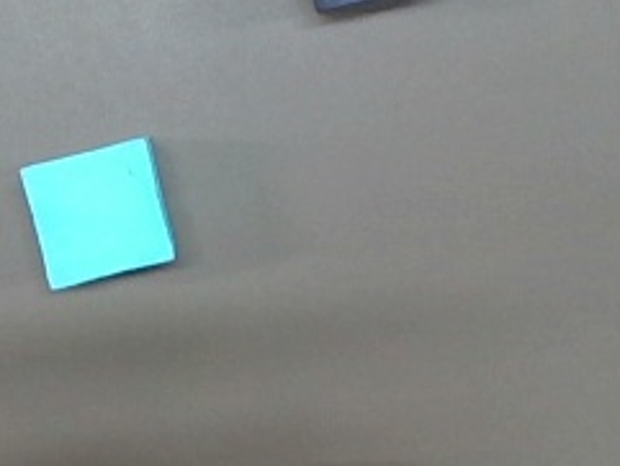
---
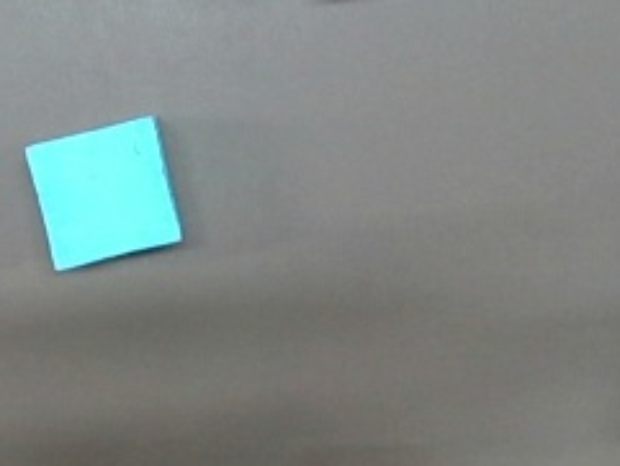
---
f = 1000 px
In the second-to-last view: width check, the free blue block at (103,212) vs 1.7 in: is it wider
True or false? True.
